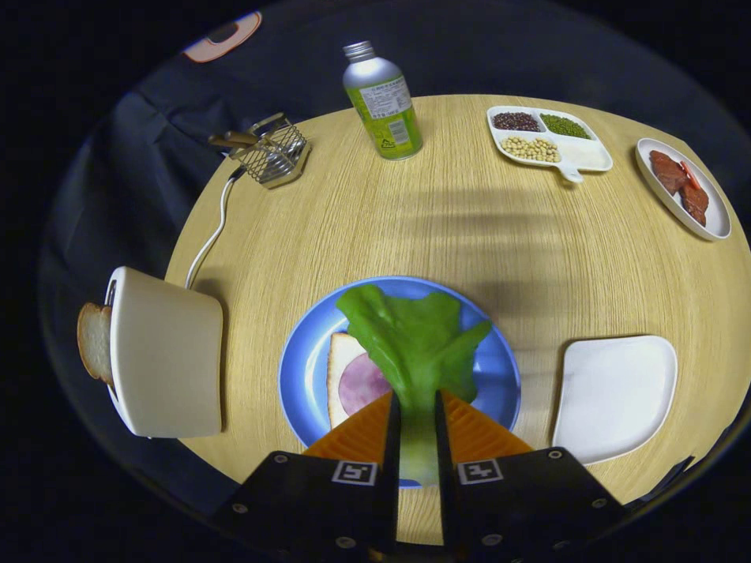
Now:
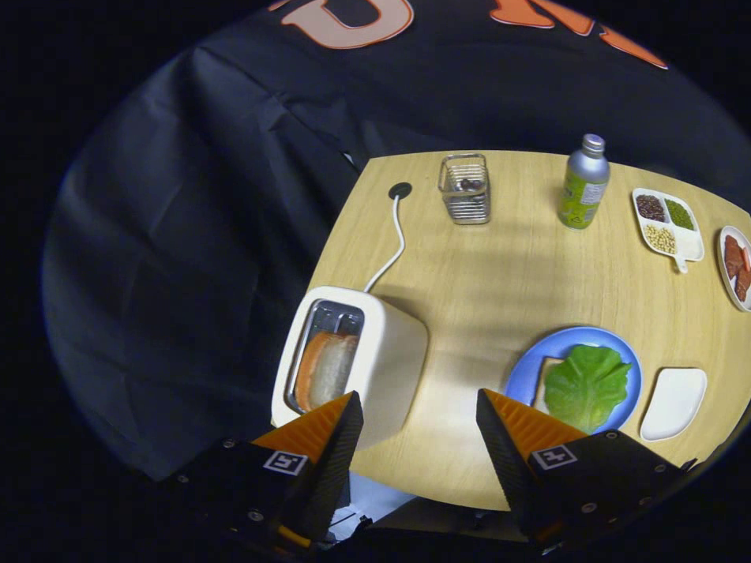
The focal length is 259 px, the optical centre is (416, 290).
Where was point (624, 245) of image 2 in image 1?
[470, 163]
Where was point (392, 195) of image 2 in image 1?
[230, 179]
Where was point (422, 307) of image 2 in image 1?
[226, 285]
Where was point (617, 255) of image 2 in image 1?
[458, 177]
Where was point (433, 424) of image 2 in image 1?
[248, 423]
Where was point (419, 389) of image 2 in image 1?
[229, 381]
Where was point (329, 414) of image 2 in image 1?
on the gripper
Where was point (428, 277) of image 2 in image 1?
[234, 252]
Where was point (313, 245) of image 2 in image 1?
hidden
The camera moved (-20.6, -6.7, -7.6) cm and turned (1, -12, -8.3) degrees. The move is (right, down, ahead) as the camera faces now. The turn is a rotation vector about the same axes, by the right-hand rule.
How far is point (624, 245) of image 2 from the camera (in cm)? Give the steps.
Same point in image 1: (470, 163)
Lens distortion: too large to triangulate
Depth by eye ~ 32.9 cm
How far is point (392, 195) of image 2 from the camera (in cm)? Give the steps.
Same point in image 1: (230, 179)
Lens distortion: too large to triangulate
Depth by eye ~ 54.1 cm
